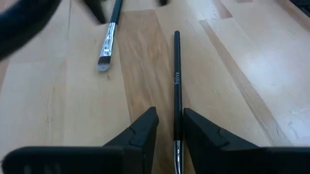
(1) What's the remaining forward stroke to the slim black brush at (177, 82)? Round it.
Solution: About 1 centimetre, forward only.
